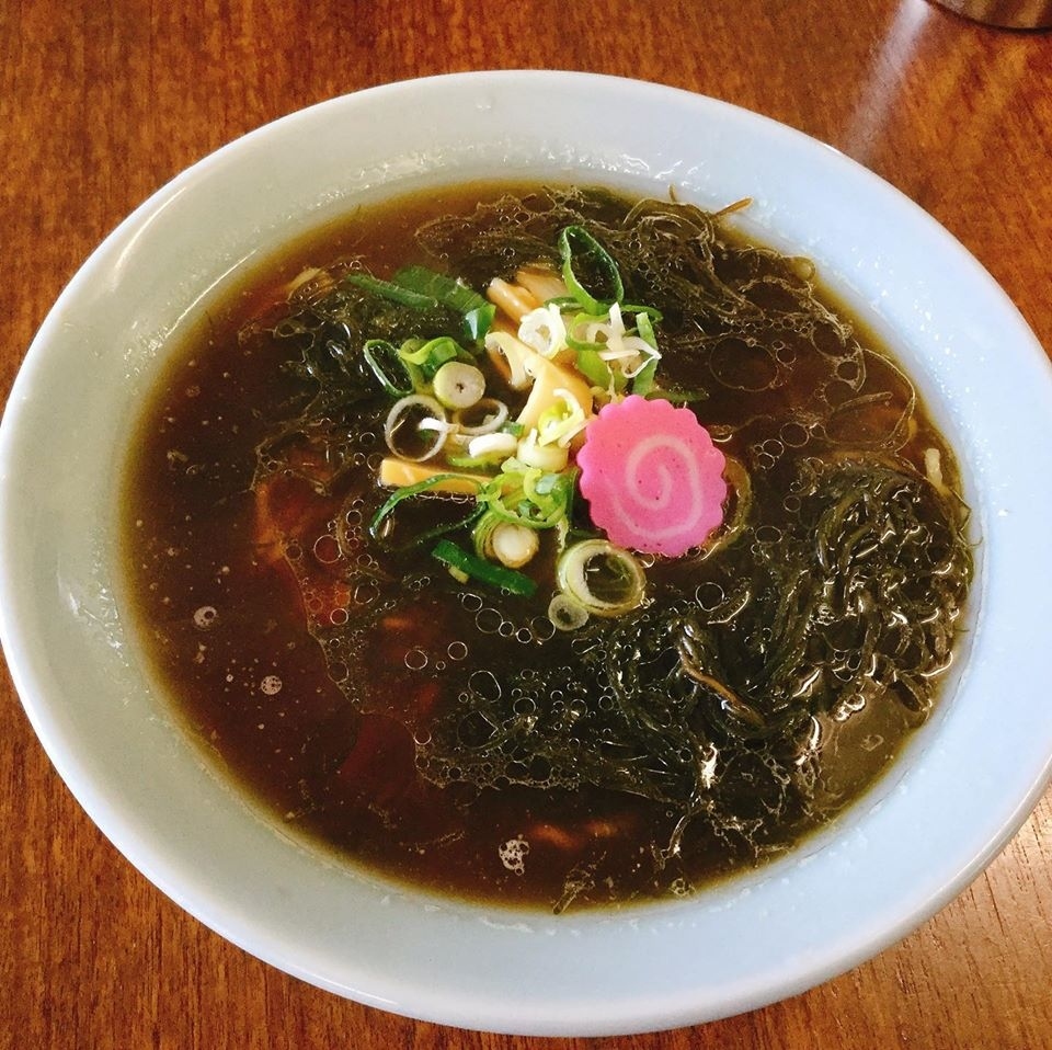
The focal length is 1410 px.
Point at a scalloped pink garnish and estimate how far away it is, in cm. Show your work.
Location: (652, 477)
Endpoints: (608, 404), (694, 545)
Apparent size = sqrt((694 - 608)**2 + (545 - 404)**2) = 165 px
True size ~ 3.3 cm
Depth = focal length * true size / apparent size = 1410 * 3.3 / 165 = 28.2 cm
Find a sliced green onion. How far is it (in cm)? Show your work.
Location: (408, 493)
Endpoints: (369, 529), (479, 503)
Apparent size = sqrt((479 - 369)**2 + (529 - 503)**2) = 113 px
True size ~ 2.3 cm
Depth = focal length * true size / apparent size = 1410 * 2.3 / 113 = 28.7 cm
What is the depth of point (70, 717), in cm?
24.6
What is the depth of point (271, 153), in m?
0.30
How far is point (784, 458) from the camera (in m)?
0.30
